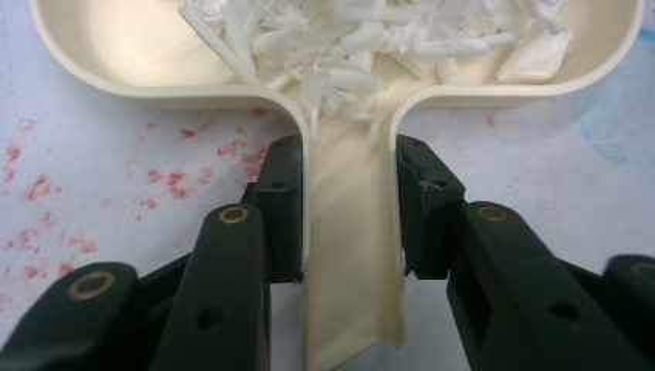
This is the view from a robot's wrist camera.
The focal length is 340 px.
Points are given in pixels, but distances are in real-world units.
How far does the spot at (428, 334) sit from the spot at (530, 78)?
The straight-line distance between the spot at (530, 78) and the spot at (428, 334) is 8.6 cm.
the spot at (428, 334) or the spot at (95, 319) nearer to camera
Measured from the camera, the closer of the spot at (428, 334) and the spot at (95, 319) is the spot at (95, 319).
Range to the spot at (530, 78)?
The range from the camera to the spot at (530, 78) is 10.2 cm.
Tell me the distance between the camera and the spot at (359, 200).
In camera coordinates, the spot at (359, 200) has a depth of 9.7 cm.
